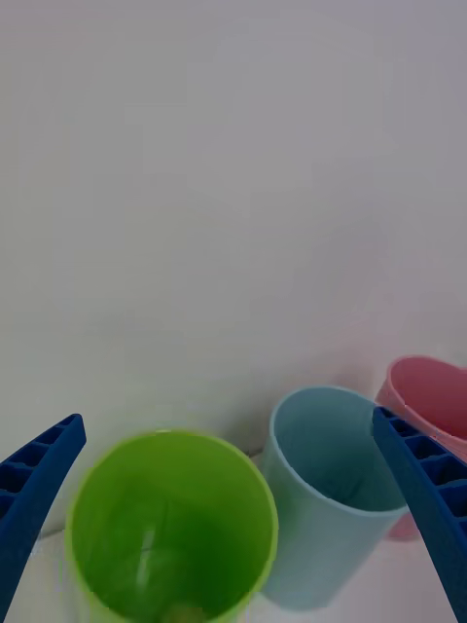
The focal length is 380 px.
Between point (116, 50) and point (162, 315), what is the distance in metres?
0.247

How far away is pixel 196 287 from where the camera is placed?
0.432m

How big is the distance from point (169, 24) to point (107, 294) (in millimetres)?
240

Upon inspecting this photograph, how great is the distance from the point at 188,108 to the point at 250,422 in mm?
429

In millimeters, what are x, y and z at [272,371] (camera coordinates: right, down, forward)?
(58, 83, 548)

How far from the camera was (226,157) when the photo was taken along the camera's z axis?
1.235ft

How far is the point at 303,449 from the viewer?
50.8 cm

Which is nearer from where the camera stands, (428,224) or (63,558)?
(63,558)

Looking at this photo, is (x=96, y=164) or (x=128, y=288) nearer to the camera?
(x=96, y=164)

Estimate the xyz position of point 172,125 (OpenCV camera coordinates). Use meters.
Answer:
(-0.053, -0.168, 0.340)

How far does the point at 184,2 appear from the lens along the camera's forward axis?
30.1 centimetres

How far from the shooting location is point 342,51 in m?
0.383

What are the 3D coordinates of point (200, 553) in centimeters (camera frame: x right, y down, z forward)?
(-3.6, 27.5, 43.5)

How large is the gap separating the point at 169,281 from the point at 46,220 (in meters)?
0.134

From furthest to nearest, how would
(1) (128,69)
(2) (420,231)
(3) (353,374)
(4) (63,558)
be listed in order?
(3) (353,374) → (2) (420,231) → (4) (63,558) → (1) (128,69)

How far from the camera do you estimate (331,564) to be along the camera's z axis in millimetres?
393

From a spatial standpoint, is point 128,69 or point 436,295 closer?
point 128,69

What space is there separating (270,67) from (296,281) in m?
0.236

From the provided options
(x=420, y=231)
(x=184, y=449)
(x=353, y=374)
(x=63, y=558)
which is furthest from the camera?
(x=353, y=374)

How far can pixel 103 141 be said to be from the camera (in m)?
0.320

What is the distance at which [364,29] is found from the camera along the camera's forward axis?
0.382 m

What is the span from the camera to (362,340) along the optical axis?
61.4cm

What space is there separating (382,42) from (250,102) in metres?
0.167
